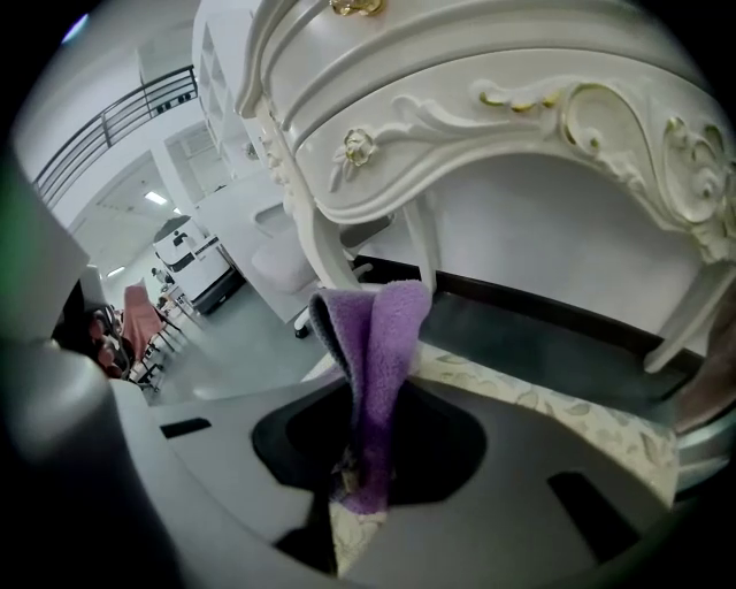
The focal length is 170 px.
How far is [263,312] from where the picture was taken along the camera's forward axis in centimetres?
115.7

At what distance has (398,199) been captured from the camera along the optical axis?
12.6 centimetres

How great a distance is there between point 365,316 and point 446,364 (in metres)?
0.077

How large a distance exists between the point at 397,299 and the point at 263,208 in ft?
2.847

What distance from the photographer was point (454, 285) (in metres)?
0.680

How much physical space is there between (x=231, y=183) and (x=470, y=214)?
0.954m

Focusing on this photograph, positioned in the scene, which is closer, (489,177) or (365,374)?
(365,374)

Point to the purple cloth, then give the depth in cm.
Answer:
(374, 346), 8.4 cm

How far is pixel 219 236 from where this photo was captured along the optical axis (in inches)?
23.60

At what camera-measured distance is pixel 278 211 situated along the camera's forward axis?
0.729 metres

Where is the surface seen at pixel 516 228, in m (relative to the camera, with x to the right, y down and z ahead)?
(0.412, -0.173, 0.397)

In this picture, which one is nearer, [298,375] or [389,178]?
[389,178]

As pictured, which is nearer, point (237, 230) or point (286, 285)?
point (286, 285)

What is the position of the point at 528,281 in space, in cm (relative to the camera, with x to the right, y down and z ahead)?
(51.3, -2.5, 45.8)

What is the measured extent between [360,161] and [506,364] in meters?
0.648

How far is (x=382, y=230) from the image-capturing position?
1.949ft

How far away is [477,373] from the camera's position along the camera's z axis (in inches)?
4.23

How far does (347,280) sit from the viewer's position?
1.225ft
